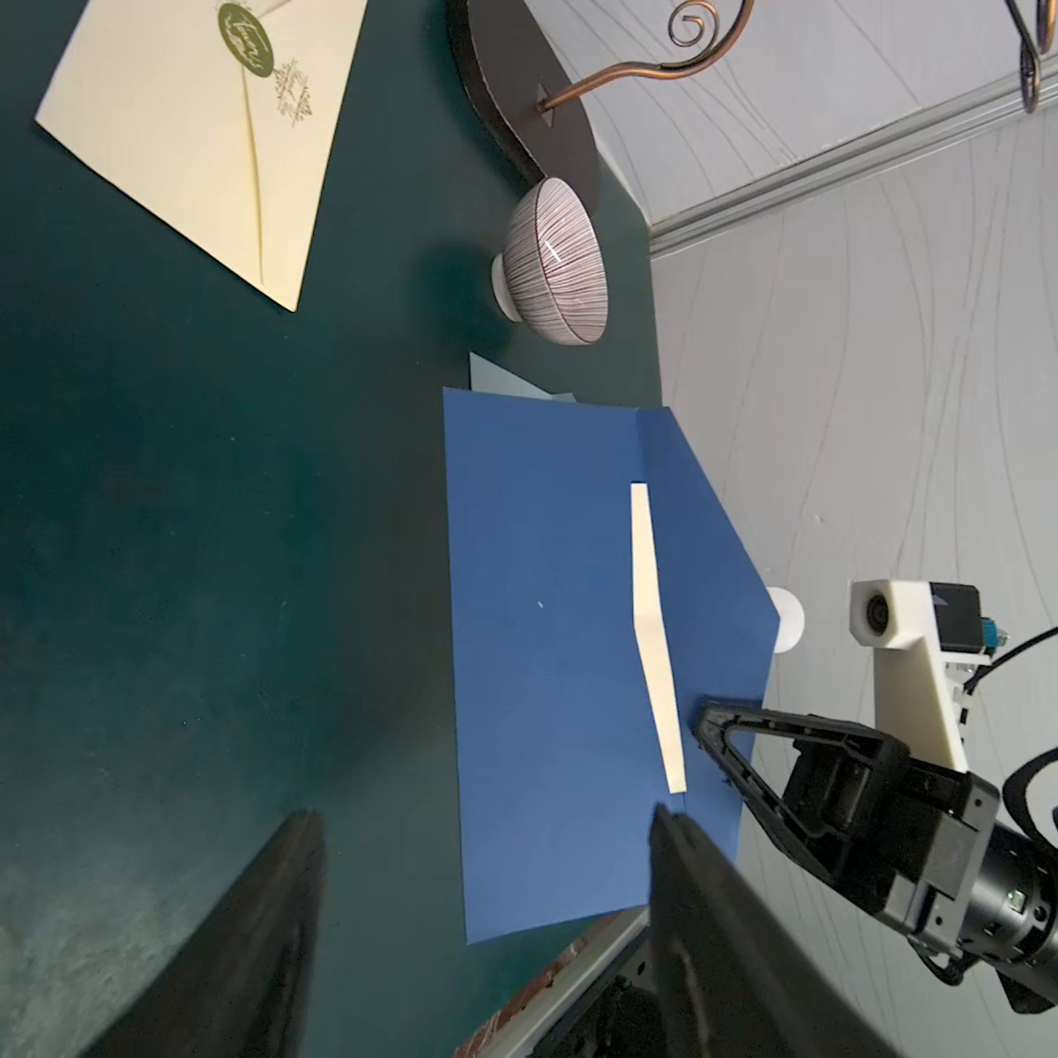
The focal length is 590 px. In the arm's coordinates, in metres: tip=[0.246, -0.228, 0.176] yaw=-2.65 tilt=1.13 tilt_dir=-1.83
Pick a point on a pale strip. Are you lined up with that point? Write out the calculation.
Pale strip: at (654, 632)
Spot straight below the gripper: (59, 766)
Offset right in the image ≈ 0.196 m
Offset up in the image ≈ 0.044 m
Image right, in the arm's axes = (cos(yaw), sin(yaw)) = (cos(-2.65), sin(-2.65)) = (-0.882, -0.472)
Image up, in the arm's axes = (-sin(yaw), cos(yaw)) = (0.472, -0.882)
Move = offset right × image right + offset up × image up = 0.196 × (-0.882, -0.472) + 0.044 × (0.472, -0.882) = (-0.152, -0.131) m
Goal = tip + move = (0.246, -0.228) + (-0.152, -0.131) = (0.094, -0.359) m
Length of the move = √((-0.152)² + (-0.131)²) = 0.201 m
Lined up (within 0.02 m)? 0.201 ≥ 0.02, so no
